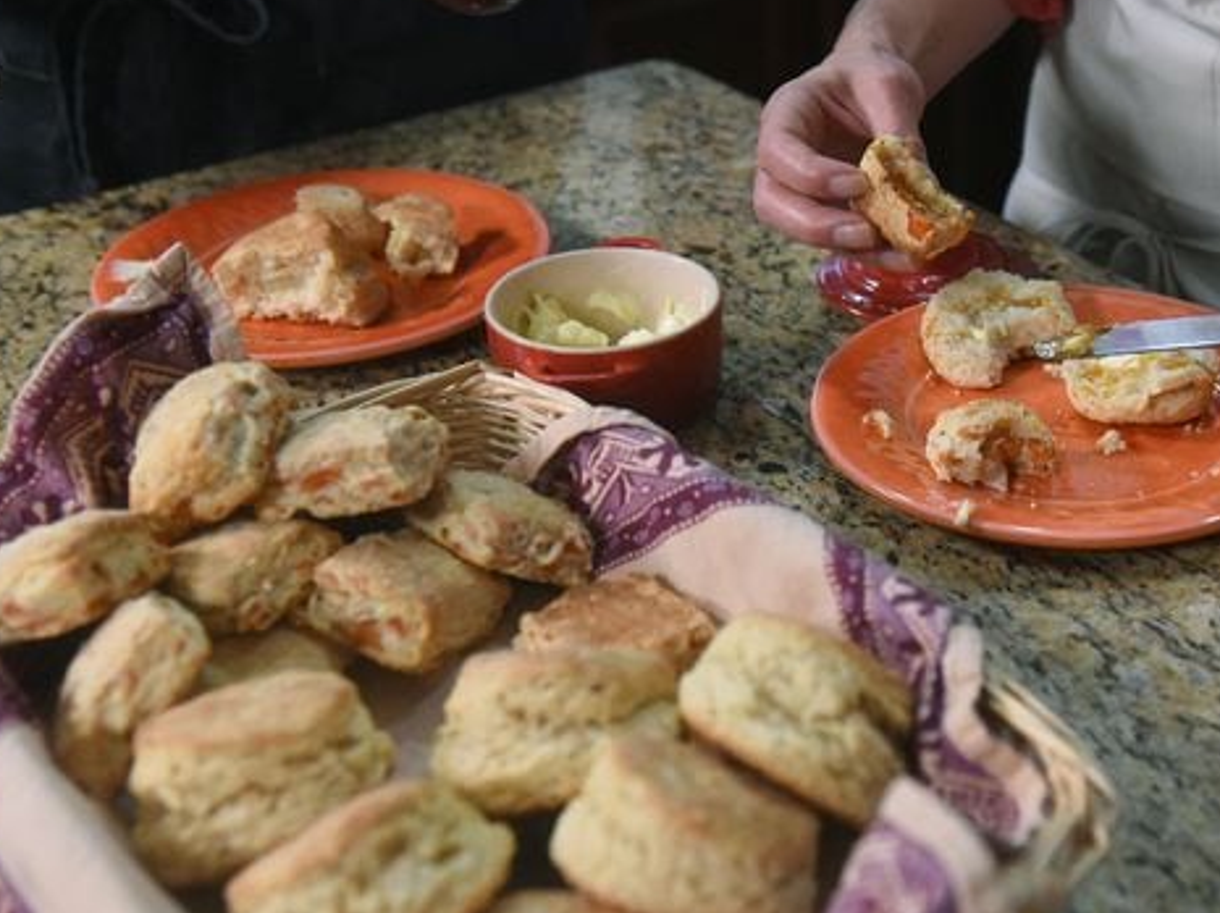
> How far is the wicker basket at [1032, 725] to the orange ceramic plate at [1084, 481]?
approximately 23.9 centimetres
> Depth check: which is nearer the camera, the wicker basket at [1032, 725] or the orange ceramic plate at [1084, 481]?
the wicker basket
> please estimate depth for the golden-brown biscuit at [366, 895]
approximately 69.8 centimetres
